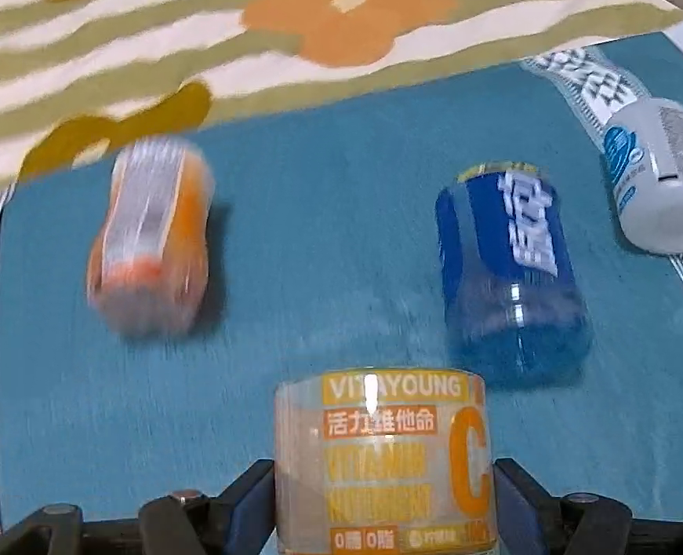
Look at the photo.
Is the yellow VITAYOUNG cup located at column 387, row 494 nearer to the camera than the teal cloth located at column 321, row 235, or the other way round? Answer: yellow VITAYOUNG cup
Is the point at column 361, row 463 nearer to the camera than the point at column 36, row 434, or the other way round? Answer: point at column 361, row 463
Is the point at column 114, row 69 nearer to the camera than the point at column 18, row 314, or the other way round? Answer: point at column 18, row 314
